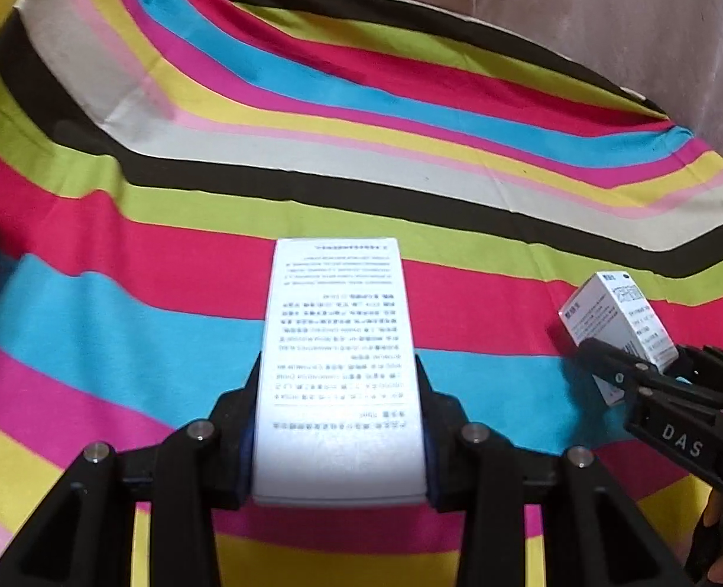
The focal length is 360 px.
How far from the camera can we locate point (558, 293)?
25.0cm

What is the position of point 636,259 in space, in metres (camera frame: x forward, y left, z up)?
(0.320, -0.309, 0.032)

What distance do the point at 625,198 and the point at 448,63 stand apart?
1.039 feet

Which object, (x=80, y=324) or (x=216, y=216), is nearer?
(x=80, y=324)

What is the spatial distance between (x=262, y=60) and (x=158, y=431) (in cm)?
43.3

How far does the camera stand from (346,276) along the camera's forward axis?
10.8cm

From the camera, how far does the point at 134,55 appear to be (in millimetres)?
242

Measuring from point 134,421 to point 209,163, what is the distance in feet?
0.72

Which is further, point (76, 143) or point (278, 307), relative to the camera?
point (76, 143)

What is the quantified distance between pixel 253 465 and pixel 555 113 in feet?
1.95

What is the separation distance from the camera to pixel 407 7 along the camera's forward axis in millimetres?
370

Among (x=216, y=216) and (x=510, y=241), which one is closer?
(x=216, y=216)

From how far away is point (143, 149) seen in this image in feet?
0.85

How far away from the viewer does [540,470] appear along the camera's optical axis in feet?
0.23

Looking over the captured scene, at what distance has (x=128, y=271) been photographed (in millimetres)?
179

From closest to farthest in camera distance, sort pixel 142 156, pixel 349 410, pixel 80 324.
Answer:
pixel 349 410, pixel 80 324, pixel 142 156

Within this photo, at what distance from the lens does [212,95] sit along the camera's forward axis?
1.089 feet

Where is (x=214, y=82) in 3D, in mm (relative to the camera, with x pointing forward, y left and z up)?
(335, 162, 236)

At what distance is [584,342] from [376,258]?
143 mm

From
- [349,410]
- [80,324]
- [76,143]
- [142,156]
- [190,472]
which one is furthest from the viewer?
[142,156]

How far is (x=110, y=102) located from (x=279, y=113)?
183 mm

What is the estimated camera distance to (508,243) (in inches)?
10.91

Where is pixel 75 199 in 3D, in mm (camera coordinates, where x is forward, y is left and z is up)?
(198, 206, 65)
